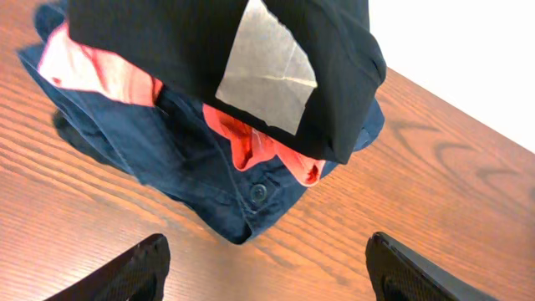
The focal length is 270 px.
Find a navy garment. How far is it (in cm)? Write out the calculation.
Pixel: (156, 141)
Edge pixels: (19, 52), (284, 212)
Size in the image = √((284 − 19)² + (212 − 52)²) = 310 px
Actual size ≈ 24.4 cm
Depth = focal length × actual size ÷ size in the image = 270 × 24.4 ÷ 310 = 21.3 cm
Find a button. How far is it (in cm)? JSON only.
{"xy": [259, 191], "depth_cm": 23.3}
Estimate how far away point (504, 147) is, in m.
0.512
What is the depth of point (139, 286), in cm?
7.5
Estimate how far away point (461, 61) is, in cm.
39.7
